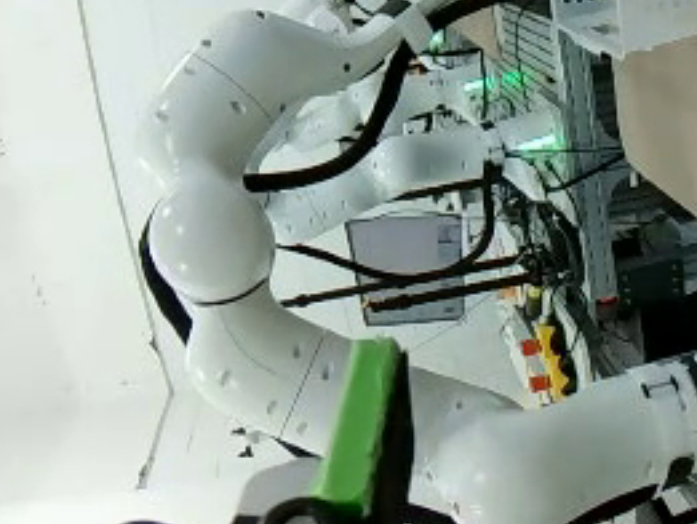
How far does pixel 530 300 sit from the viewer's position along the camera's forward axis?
2443 mm

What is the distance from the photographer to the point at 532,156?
194.4 cm

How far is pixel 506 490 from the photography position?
0.784 meters

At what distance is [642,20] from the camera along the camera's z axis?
66.9 cm

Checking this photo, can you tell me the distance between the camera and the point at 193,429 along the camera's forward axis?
15.843ft

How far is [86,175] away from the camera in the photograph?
4723 millimetres

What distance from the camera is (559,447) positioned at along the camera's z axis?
0.812 m
